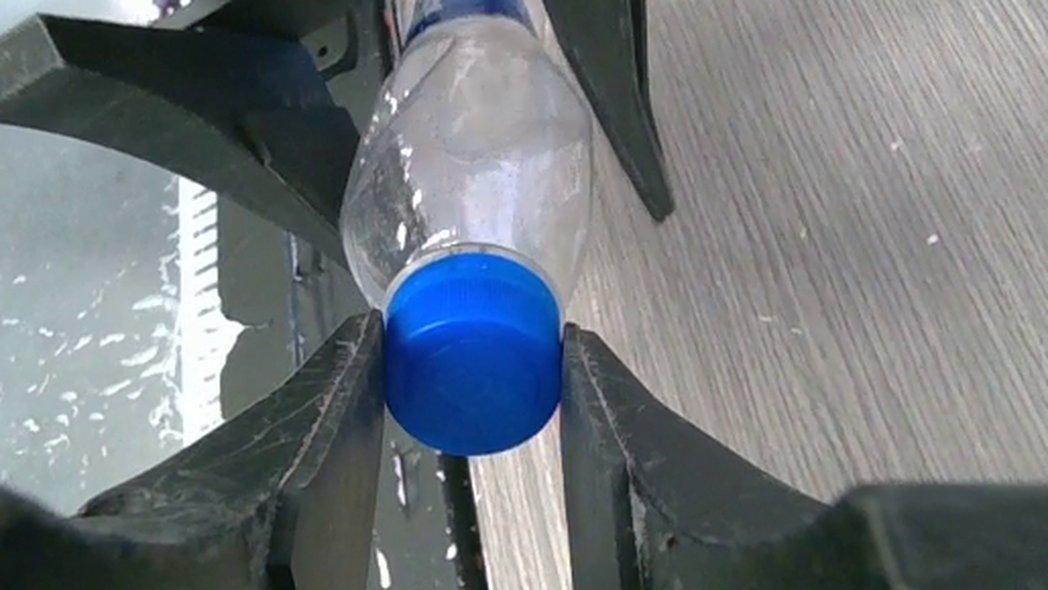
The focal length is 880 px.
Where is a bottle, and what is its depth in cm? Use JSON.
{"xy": [469, 188], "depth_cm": 16.1}
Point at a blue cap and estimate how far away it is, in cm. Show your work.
Location: (475, 316)
Edge pixels: (473, 253), (473, 454)
Size in pixels = 454 - 253 = 201 px
Real size ≈ 3.3 cm
Depth = focal length * real size / size in pixels = 880 * 3.3 / 201 = 14.4 cm
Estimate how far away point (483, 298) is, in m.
0.137
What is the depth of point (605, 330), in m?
0.314
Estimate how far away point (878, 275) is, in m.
0.275
